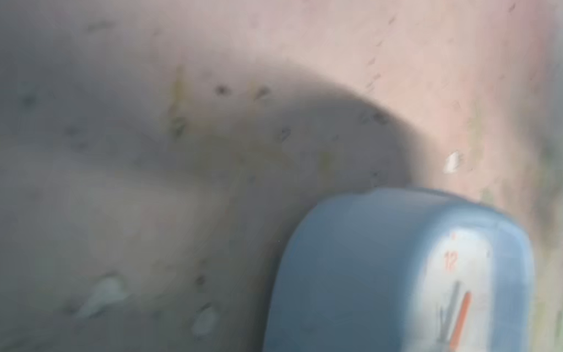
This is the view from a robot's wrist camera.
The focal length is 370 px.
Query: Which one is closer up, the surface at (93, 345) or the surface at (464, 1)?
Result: surface at (93, 345)
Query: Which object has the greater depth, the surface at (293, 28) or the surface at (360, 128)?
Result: surface at (360, 128)
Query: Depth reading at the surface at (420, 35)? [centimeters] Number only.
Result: 13.4
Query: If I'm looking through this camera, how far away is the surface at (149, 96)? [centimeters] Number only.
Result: 7.8
